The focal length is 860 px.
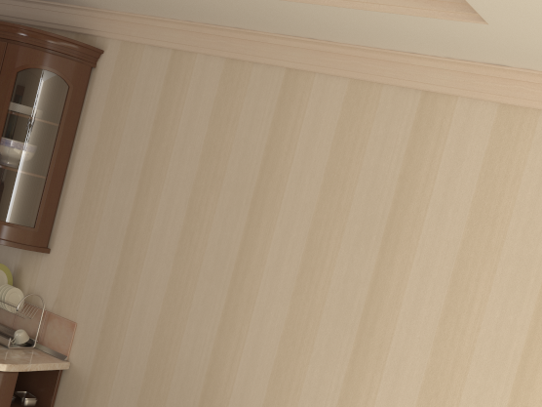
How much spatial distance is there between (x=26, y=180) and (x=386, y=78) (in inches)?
70.6

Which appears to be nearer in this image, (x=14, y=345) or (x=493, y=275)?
(x=493, y=275)

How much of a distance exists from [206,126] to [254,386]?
1.15 metres

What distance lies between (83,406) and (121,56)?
1.66 meters

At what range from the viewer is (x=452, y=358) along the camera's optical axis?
3.14 metres

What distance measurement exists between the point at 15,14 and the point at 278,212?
1.94 m

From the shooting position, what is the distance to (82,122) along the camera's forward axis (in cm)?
422

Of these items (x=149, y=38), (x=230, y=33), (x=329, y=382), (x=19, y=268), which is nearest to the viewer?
(x=329, y=382)

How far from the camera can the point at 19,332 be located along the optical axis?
411 centimetres

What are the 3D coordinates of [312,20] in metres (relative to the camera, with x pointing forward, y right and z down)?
(3.23, 0.15, -0.67)

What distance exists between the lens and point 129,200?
401cm

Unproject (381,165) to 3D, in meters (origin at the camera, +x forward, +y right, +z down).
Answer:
(3.39, 0.43, -0.15)

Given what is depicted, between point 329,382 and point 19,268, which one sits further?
point 19,268

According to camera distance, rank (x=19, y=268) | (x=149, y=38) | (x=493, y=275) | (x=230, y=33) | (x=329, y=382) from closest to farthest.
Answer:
1. (x=493, y=275)
2. (x=329, y=382)
3. (x=230, y=33)
4. (x=149, y=38)
5. (x=19, y=268)

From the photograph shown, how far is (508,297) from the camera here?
3072 millimetres

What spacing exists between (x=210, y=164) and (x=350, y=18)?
1057mm

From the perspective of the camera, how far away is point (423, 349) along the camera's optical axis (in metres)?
3.20

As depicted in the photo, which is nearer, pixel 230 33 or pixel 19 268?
pixel 230 33

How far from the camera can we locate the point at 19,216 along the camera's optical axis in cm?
410

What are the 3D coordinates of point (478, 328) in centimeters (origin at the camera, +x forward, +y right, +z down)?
(311, 75, 45)

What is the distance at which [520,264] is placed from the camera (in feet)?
10.1

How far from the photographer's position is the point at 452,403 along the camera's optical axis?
3120 millimetres

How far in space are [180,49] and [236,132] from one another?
1.67 feet
